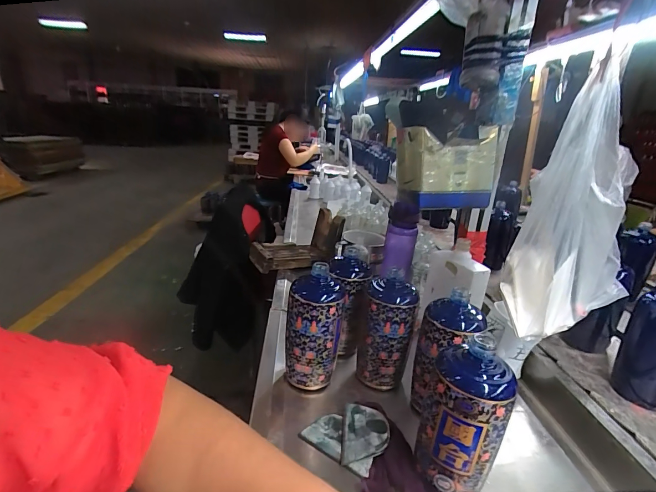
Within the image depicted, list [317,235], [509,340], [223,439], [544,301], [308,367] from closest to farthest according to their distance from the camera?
[223,439], [544,301], [308,367], [509,340], [317,235]

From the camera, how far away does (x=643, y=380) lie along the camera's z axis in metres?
0.541

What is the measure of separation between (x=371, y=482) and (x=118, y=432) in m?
0.275

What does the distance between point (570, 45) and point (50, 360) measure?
2.341 metres

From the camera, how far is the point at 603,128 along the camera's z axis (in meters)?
0.415

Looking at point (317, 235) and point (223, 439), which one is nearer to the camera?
point (223, 439)

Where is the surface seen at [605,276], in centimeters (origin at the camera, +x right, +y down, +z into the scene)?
(38.9, 4.3, 48.7)

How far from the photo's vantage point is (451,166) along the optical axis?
593 millimetres

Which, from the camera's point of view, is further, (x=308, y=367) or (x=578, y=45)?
(x=578, y=45)

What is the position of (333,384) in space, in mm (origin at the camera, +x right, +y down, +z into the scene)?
(9, 219, 553)

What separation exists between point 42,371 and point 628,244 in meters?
1.122

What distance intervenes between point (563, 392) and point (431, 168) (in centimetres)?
44.7

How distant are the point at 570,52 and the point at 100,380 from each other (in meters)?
2.345

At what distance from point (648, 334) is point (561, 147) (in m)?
0.339

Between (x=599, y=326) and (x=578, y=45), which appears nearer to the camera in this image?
(x=599, y=326)

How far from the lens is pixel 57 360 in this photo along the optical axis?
0.246 meters

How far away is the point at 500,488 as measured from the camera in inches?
16.89

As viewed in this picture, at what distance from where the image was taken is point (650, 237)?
2.748ft

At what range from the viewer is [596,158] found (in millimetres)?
420

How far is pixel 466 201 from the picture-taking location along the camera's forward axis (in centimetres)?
61.0

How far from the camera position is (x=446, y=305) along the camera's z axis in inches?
18.72

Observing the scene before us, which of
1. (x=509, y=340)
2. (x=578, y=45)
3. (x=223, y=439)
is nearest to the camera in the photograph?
(x=223, y=439)

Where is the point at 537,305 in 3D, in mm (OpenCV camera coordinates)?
(274, 77, 456)
